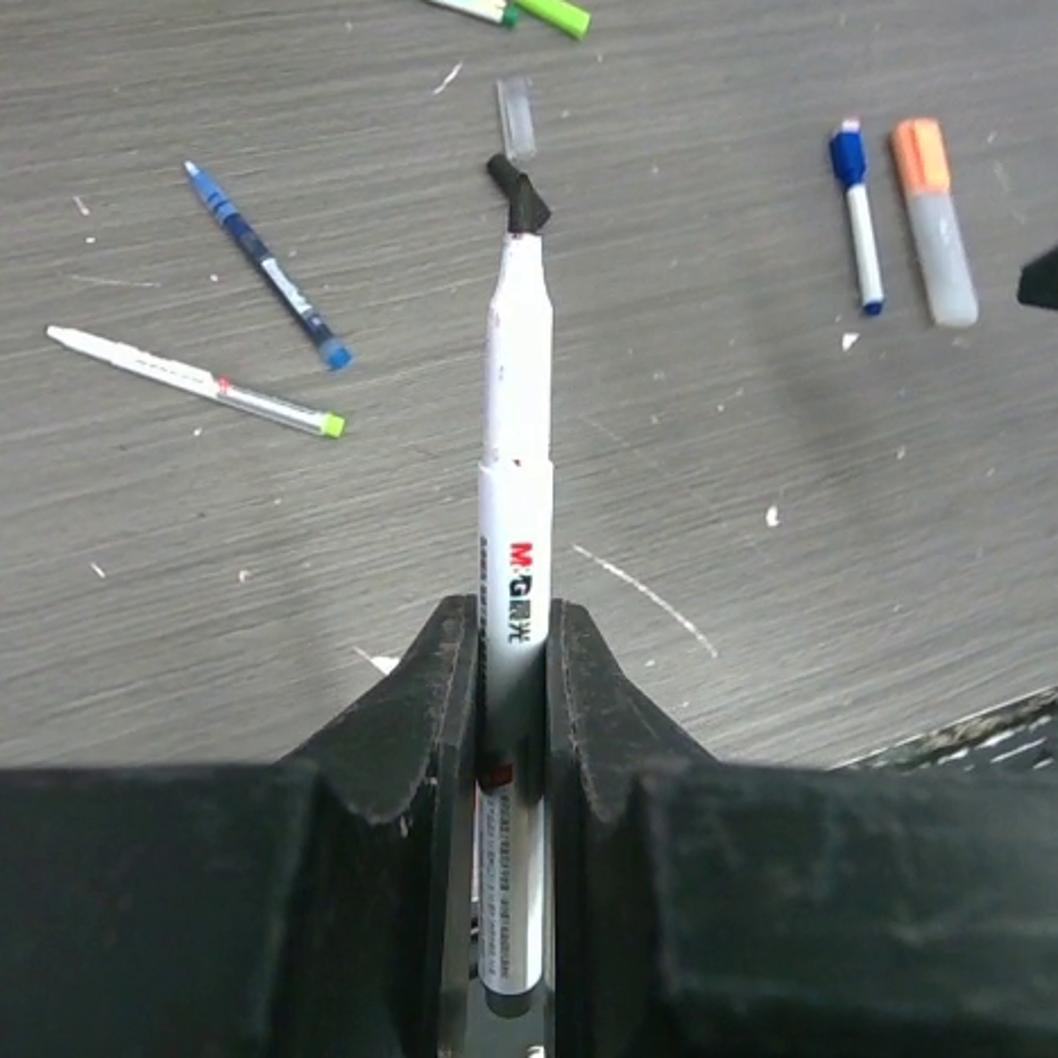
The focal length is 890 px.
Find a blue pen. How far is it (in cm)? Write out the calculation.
Pixel: (331, 350)
Opposite edges: (188, 160), (344, 366)
Size in the image = √((344 − 188)² + (366 − 160)²) = 258 px
Physical size ≈ 12.1 cm
Distance = focal length × physical size / size in the image = 890 × 12.1 / 258 = 41.7 cm
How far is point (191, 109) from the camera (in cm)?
41.2
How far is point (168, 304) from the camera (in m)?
0.39
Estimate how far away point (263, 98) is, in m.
0.42
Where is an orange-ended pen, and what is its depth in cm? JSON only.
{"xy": [920, 157], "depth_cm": 46.5}
